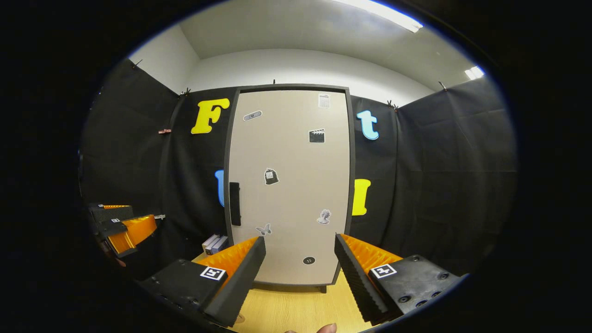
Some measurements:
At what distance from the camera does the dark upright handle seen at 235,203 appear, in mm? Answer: 349 mm from the camera.
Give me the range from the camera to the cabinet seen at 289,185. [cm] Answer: I'd say 33.8 cm.
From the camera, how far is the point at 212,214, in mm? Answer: It's roughly 833 mm from the lens.
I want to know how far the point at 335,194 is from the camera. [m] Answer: It's 0.329 m away.
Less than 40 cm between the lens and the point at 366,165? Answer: no
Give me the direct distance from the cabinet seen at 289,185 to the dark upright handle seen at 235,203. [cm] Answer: My estimate is 16.1 cm.
